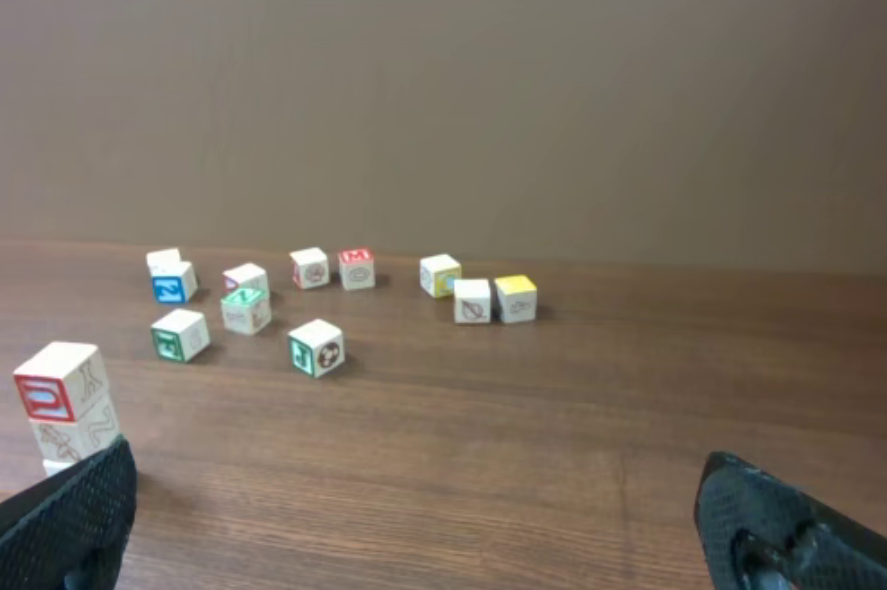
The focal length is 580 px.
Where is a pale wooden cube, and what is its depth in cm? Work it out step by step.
Location: (316, 338)
Opposite edges: (307, 323), (328, 371)
Size in pixels = sqrt((328 - 307)**2 + (371 - 323)**2) = 52 px
Actual size ~ 4.0 cm
Distance = focal length * actual size / size in pixels = 580 * 4.0 / 52 = 44.6 cm
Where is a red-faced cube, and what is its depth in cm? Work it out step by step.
Location: (60, 377)
Opposite edges: (50, 345), (75, 420)
Size in pixels = sqrt((75 - 50)**2 + (420 - 345)**2) = 79 px
Actual size ~ 4.4 cm
Distance = focal length * actual size / size in pixels = 580 * 4.4 / 79 = 32.3 cm
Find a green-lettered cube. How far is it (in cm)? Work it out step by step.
Location: (245, 303)
Opposite edges: (223, 311), (270, 311)
Size in pixels = 270 - 223 = 47 px
Actual size ~ 3.9 cm
Distance = focal length * actual size / size in pixels = 580 * 3.9 / 47 = 48.1 cm
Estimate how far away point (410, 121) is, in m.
0.59
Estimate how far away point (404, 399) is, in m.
0.42
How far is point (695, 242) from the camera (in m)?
0.60
